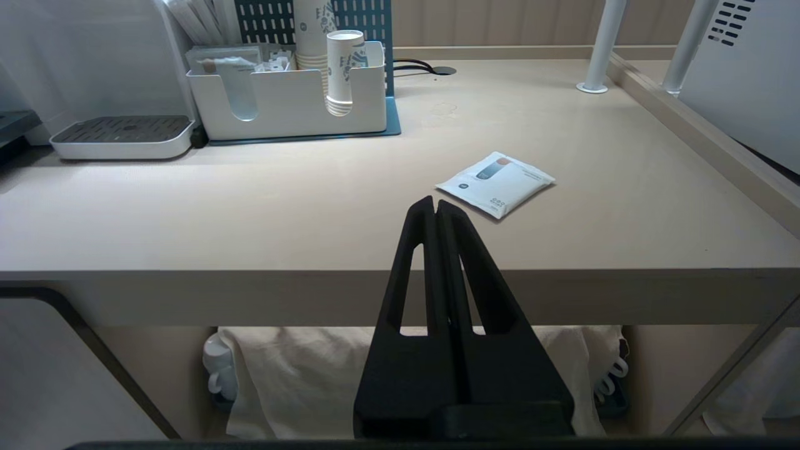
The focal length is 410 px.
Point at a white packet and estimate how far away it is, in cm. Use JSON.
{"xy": [495, 185], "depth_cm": 50.9}
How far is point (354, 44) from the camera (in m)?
0.567
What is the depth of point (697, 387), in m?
0.584
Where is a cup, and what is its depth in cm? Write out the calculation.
Location: (345, 41)
Endpoints: (347, 30), (347, 102)
Span in the image = 102 − 30 = 72 px
Actual span ≈ 9.8 cm
Depth = focal length × actual span / span in the image = 410 × 9.8 / 72 = 55.8 cm
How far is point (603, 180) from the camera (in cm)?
52.6
